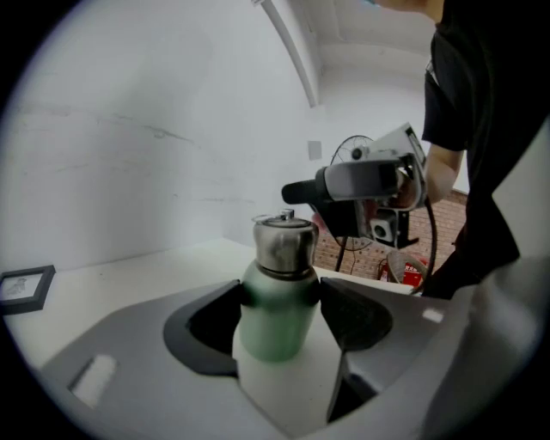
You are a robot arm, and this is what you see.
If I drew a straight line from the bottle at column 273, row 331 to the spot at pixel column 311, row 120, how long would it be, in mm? I get 1751 millimetres.
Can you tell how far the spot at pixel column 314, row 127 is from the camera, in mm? It's roughly 1276 millimetres from the lens.
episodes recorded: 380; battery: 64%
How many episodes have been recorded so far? 380 episodes
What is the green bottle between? The green bottle is between the dark jaws of the gripper.
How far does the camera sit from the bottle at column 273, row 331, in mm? About 94 millimetres.
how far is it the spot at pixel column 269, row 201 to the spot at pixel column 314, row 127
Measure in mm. Somewhere around 1195 millimetres.
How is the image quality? Slightly soft, with fisheye distortion and dark corners.
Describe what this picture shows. A gripper holds a green bottle with a metallic top over a white surface, while a person in dark clothes stands to the right near another handheld device.
